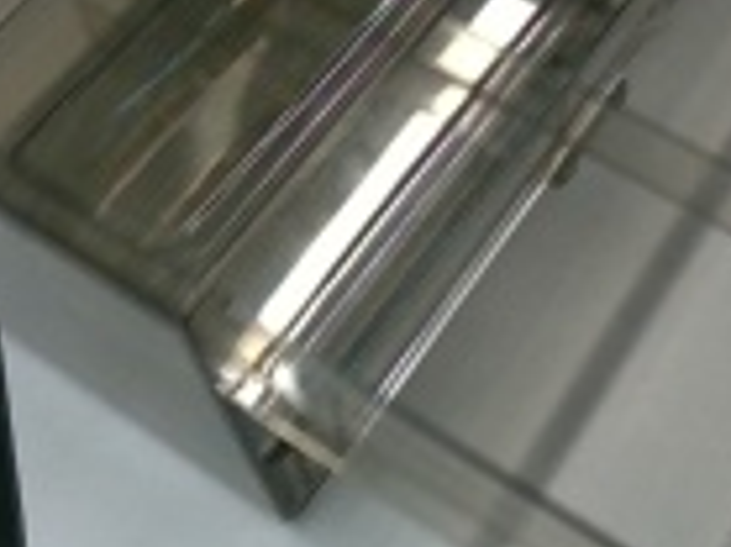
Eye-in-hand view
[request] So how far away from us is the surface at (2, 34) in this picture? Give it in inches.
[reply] I'd say 11.1 in.
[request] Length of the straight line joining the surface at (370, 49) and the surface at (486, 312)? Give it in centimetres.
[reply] It comes to 10.5 cm.
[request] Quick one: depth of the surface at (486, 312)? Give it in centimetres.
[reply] 28.2 cm from the camera.
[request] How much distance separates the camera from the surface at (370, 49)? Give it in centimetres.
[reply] 19.3 cm.
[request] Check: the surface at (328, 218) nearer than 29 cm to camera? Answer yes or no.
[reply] yes
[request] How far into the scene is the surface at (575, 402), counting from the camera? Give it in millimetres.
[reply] It's about 268 mm away.
